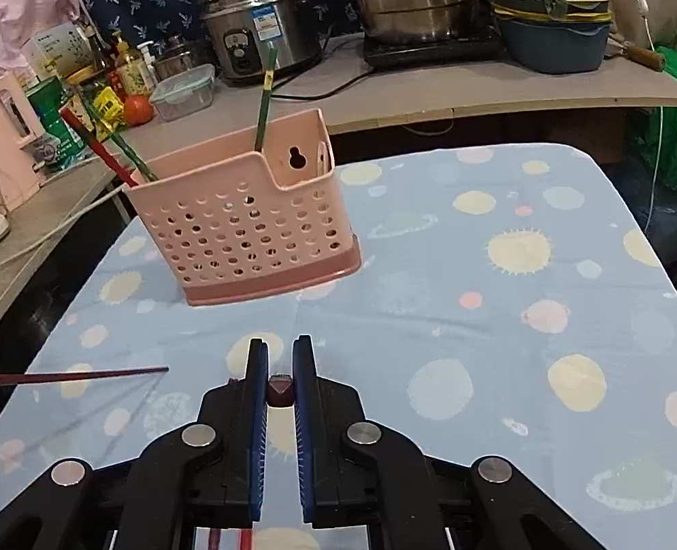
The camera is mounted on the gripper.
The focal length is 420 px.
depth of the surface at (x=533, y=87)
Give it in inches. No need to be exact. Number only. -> 23
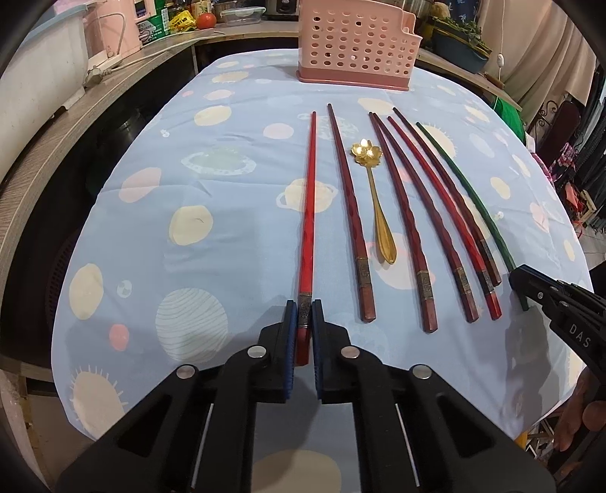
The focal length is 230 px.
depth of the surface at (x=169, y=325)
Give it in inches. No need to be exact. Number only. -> 5
